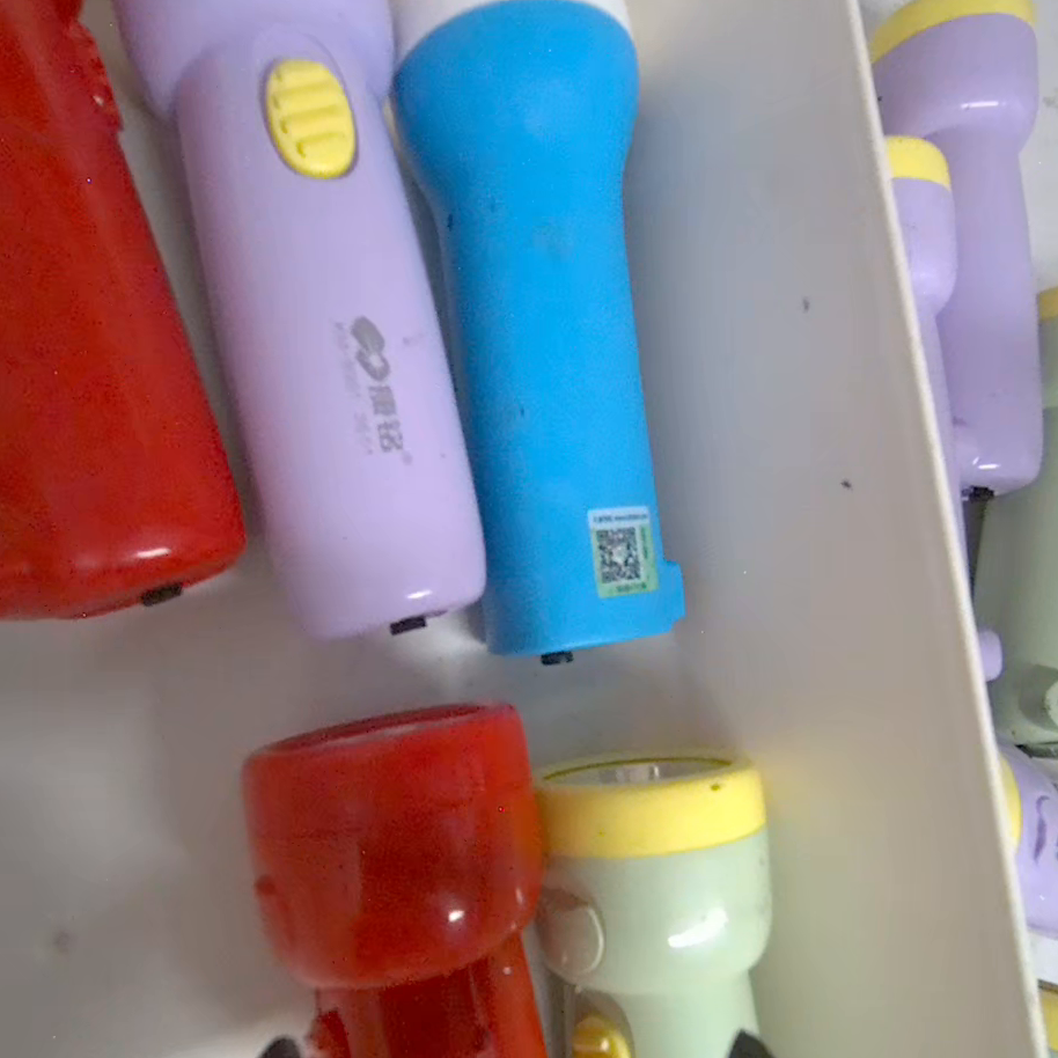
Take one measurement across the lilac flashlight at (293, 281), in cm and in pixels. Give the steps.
Actual span ≈ 3.4 cm
Edge pixels: (209, 298), (422, 257)
Apparent span = √((422 − 209)² + (298 − 257)²) = 217 px
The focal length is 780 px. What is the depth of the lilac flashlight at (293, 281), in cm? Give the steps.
Depth = focal length × actual span / apparent span = 780 × 3.4 / 217 = 12.2 cm
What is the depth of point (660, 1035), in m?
0.13
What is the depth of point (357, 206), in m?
0.12
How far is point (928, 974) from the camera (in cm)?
12.1
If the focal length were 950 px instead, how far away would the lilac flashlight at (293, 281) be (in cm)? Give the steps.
Depth = focal length × actual span / apparent span = 950 × 3.4 / 217 = 14.9 cm
